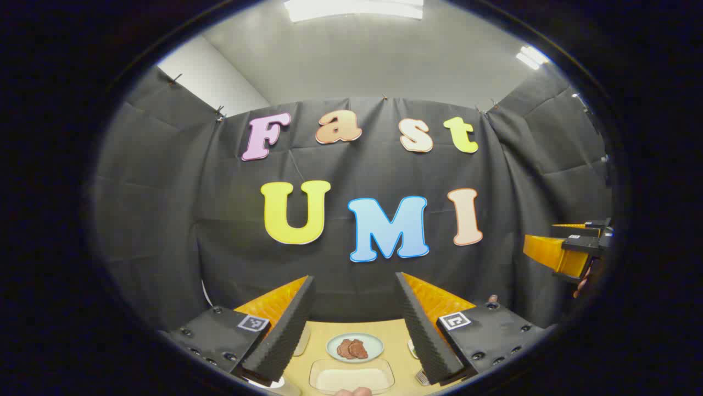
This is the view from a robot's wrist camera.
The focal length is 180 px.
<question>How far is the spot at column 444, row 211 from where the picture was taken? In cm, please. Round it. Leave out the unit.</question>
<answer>72</answer>
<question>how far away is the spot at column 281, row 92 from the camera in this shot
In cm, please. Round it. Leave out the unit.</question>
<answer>208</answer>
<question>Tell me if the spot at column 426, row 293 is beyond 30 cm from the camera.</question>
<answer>no</answer>
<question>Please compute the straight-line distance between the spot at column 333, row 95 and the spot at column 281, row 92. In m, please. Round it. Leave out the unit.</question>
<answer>0.84</answer>
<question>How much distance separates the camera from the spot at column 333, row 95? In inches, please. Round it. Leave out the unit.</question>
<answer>87</answer>
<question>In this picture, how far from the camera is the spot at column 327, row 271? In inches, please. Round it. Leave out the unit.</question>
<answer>29</answer>
